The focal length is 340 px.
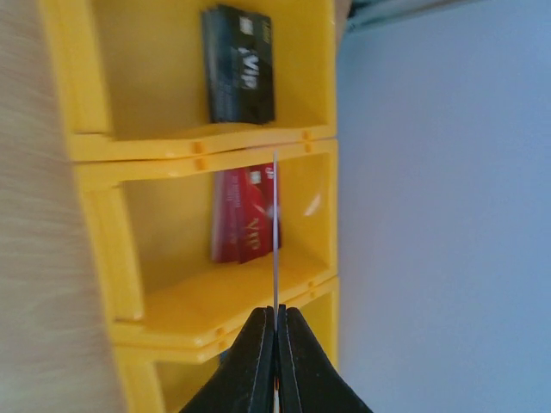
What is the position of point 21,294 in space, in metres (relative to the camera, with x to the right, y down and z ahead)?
(-0.159, 0.057, 0.212)

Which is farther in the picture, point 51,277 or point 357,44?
point 357,44

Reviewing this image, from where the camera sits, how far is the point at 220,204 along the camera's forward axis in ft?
0.928

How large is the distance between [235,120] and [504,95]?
227 mm

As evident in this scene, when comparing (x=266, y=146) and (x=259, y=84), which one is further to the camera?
(x=259, y=84)

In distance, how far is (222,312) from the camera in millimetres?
236

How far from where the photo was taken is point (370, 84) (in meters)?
0.380

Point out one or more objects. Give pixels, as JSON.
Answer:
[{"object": "thin card", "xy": [275, 232]}]

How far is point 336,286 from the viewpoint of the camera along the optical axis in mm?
299

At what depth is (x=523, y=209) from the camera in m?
0.259

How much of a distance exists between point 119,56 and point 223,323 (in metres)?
0.192

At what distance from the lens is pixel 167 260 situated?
0.272m

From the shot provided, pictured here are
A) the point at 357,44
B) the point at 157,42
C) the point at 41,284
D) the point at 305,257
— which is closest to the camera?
the point at 41,284

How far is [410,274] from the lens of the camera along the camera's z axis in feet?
1.020

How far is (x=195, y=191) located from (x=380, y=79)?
0.242m

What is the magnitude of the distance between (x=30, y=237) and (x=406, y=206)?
0.998 ft

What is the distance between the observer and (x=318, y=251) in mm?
297

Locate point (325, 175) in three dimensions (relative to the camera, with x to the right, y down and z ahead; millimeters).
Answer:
(42, -23, 272)
